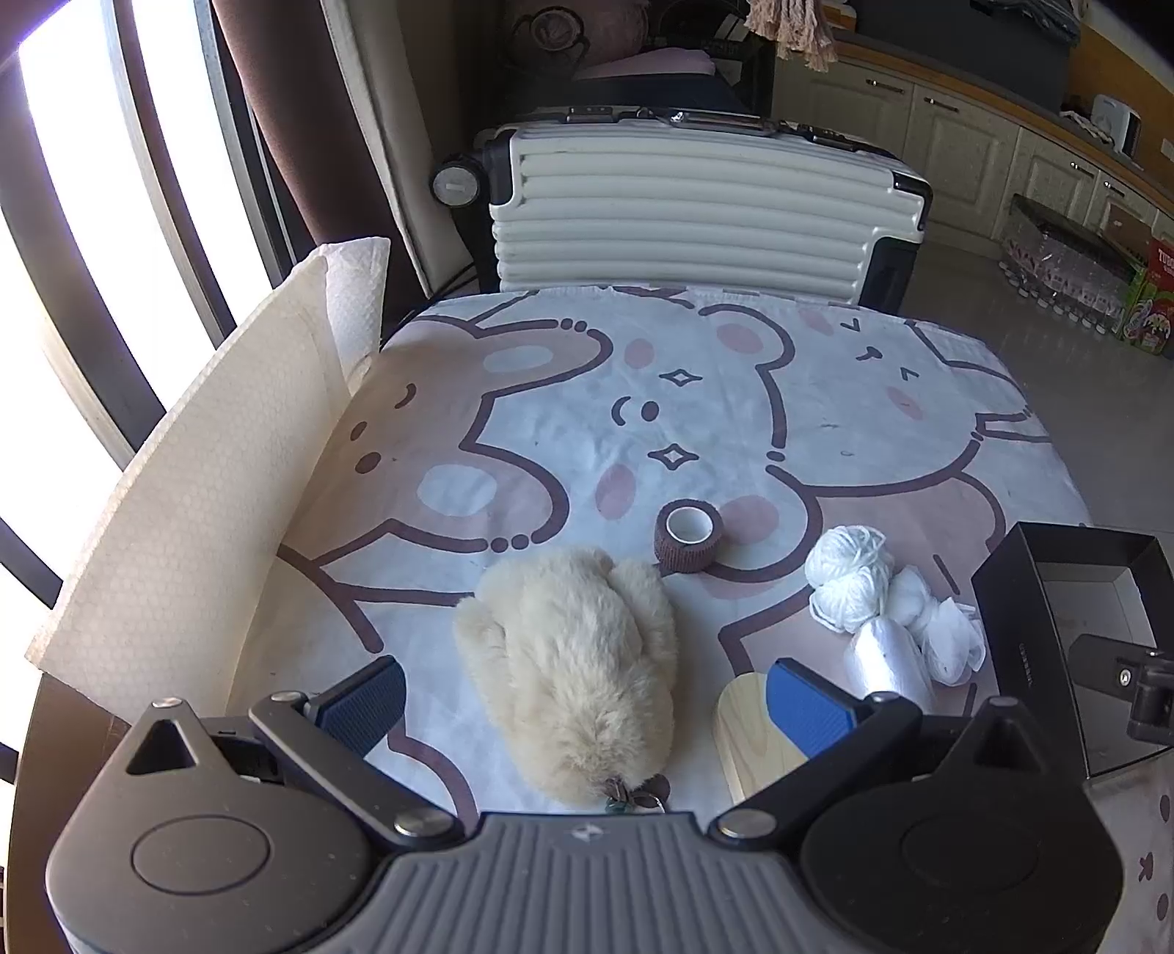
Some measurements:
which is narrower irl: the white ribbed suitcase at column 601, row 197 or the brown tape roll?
The brown tape roll.
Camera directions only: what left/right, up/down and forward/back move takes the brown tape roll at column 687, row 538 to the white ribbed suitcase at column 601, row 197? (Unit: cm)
Left: 5.0 centimetres, then up: 34.9 centimetres, then forward: 13.2 centimetres.
